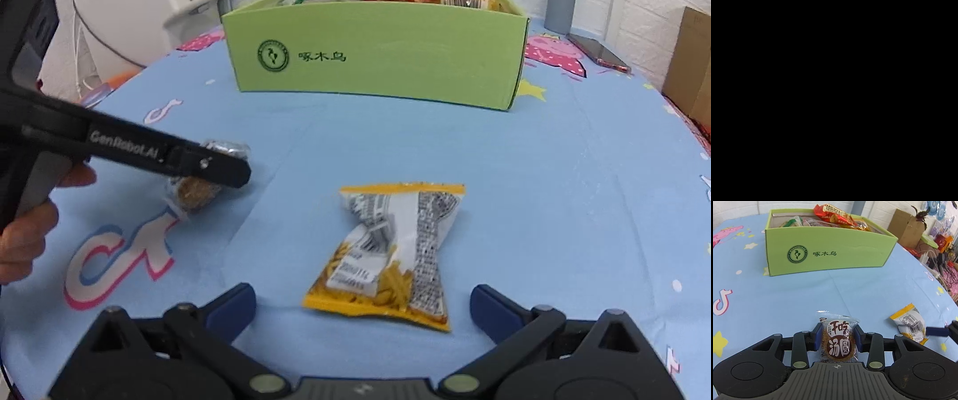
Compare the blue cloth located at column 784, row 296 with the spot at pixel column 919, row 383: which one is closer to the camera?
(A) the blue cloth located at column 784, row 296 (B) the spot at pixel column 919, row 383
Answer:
(B) the spot at pixel column 919, row 383
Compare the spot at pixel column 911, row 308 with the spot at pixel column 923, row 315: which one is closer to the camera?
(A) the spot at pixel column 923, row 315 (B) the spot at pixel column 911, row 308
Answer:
(B) the spot at pixel column 911, row 308
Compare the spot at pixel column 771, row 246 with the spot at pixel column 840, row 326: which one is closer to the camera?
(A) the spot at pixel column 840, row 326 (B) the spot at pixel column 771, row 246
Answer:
(A) the spot at pixel column 840, row 326
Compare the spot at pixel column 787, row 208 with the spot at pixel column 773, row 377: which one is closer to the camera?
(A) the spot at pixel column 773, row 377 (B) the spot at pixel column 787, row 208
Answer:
(A) the spot at pixel column 773, row 377
